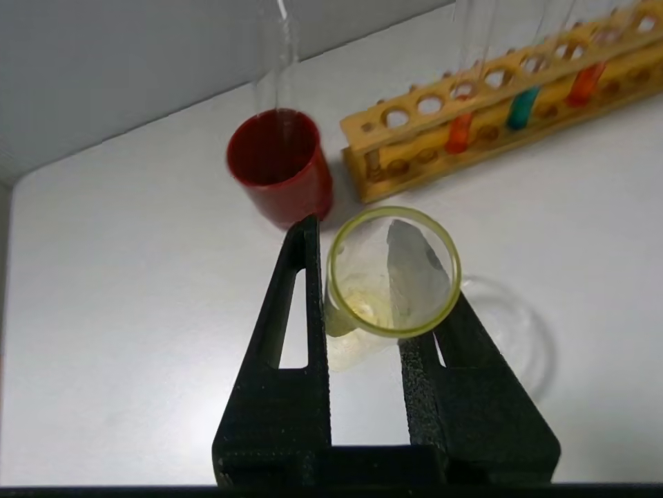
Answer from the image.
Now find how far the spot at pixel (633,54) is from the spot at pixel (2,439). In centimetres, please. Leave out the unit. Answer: 68
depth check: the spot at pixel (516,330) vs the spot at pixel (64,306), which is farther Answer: spot at pixel (64,306)
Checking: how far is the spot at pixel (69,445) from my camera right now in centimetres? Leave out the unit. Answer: 38
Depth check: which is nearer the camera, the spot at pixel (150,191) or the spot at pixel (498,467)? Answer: spot at pixel (498,467)
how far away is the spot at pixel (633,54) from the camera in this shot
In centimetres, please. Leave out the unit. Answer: 41
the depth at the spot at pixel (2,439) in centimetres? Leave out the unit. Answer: 40
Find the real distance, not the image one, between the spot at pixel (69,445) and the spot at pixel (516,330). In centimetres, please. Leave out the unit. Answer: 39
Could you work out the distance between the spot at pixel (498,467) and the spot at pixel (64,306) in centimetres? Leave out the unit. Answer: 49
